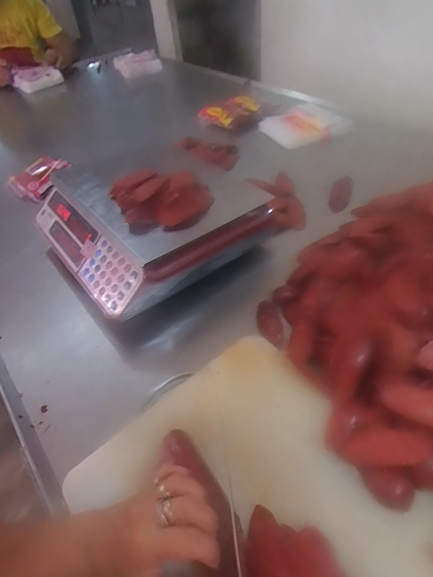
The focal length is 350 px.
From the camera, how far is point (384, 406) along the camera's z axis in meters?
0.37

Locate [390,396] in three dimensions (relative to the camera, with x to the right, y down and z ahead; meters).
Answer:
(0.185, 0.115, 0.370)

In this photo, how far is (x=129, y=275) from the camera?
1.669ft

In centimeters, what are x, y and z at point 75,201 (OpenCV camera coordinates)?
(-24.6, -15.2, 60.5)

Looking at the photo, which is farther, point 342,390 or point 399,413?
point 342,390

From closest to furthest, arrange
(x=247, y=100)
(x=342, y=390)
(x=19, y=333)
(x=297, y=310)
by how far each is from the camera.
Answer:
(x=342, y=390), (x=297, y=310), (x=19, y=333), (x=247, y=100)

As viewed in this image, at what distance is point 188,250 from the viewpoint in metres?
0.53

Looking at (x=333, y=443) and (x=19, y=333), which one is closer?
(x=333, y=443)

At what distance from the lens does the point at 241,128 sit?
41.11 inches

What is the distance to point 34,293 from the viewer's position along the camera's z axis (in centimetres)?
64.5

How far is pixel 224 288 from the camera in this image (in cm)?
61.0

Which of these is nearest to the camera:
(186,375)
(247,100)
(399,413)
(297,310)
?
(399,413)

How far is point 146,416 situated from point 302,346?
0.737ft

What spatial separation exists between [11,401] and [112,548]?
27.6 centimetres

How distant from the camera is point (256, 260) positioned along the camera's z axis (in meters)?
0.65

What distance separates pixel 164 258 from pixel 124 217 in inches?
4.38

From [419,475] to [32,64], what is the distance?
2.38 m

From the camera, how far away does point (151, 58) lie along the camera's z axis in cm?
174.3

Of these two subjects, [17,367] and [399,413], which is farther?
[17,367]

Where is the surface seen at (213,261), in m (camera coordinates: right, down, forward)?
(-0.006, -0.045, 0.581)

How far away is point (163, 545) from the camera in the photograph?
26.6cm

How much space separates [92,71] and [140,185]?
5.713ft

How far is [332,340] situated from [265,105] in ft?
3.10
